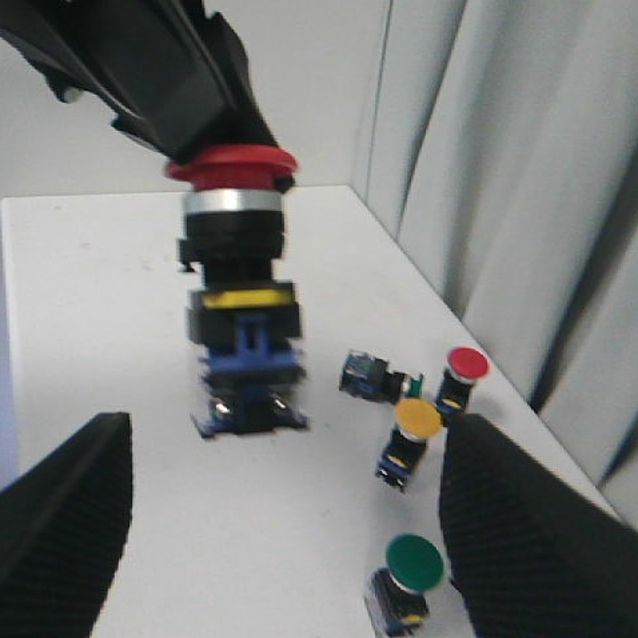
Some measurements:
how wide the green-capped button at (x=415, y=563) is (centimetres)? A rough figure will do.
4
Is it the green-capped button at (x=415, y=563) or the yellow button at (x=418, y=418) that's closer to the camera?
green-capped button
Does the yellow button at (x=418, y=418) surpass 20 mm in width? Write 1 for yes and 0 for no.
1
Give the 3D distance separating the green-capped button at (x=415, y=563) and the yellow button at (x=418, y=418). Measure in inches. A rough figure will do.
5
